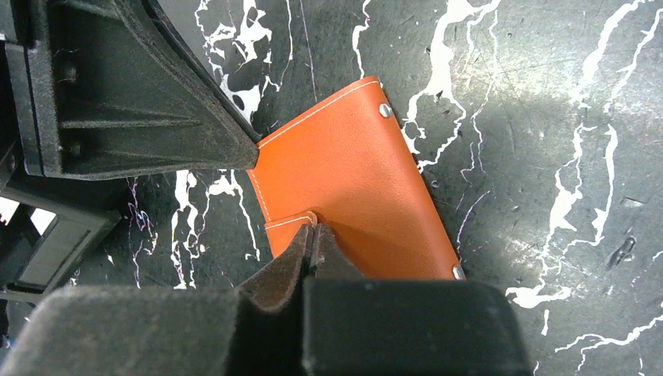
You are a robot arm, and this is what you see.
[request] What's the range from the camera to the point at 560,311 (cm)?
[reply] 13.6 cm.
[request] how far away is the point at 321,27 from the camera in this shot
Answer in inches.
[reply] 6.1 in.
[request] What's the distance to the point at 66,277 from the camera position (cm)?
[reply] 23.5 cm.
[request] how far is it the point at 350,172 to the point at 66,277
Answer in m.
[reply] 0.224 m.
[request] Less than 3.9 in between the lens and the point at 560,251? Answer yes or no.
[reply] No.
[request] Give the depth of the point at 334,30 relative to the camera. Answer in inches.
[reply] 6.1 in.
